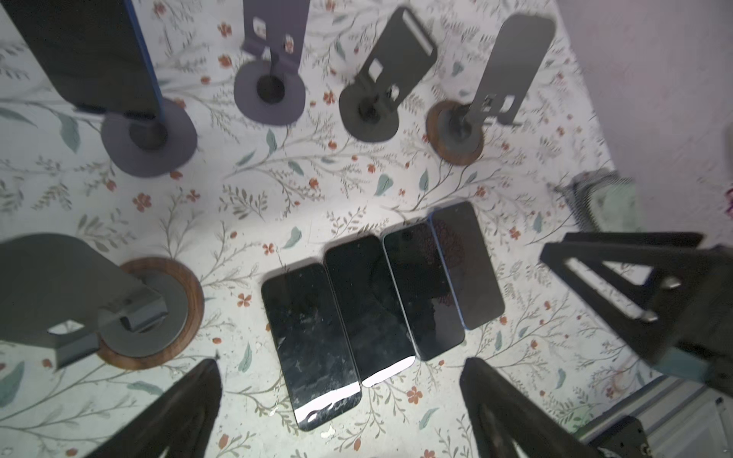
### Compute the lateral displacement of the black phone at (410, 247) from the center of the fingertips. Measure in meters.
Right by 0.07m

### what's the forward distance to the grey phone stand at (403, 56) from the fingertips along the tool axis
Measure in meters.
0.23m

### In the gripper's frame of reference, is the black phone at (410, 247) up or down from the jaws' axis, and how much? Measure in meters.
Down by 0.07m

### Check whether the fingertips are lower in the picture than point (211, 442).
No

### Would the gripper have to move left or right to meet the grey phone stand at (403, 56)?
Right

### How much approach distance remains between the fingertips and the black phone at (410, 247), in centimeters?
20cm

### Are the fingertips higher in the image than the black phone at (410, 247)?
No

